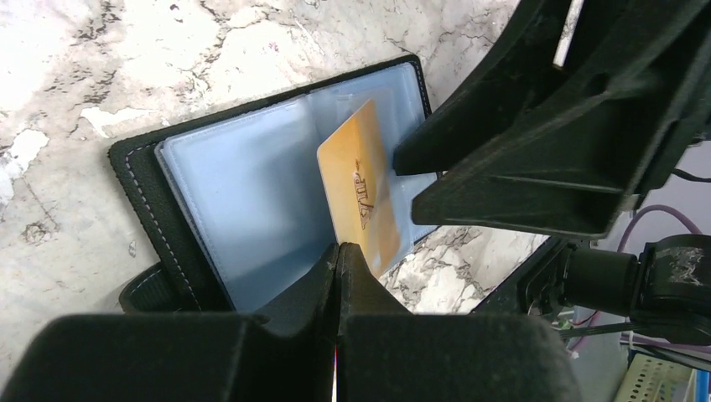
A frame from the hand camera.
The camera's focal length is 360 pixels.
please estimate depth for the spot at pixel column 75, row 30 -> That's 10.7 cm.
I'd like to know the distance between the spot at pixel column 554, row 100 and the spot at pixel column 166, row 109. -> Just about 13.7 cm.
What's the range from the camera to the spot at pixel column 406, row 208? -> 20.2 cm or so.
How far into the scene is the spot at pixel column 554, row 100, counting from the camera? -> 12.9 cm or so.
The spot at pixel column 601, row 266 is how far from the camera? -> I'd estimate 35.1 cm.
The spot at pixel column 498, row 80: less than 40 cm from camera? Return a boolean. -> True
